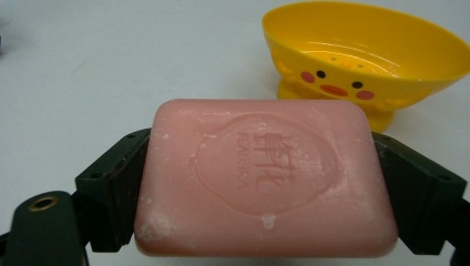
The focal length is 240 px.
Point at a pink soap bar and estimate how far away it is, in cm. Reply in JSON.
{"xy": [263, 187], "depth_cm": 6.9}
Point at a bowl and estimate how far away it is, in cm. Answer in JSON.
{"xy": [361, 53], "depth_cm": 18.1}
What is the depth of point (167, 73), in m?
0.230
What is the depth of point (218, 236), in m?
0.064
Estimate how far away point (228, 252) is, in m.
0.065
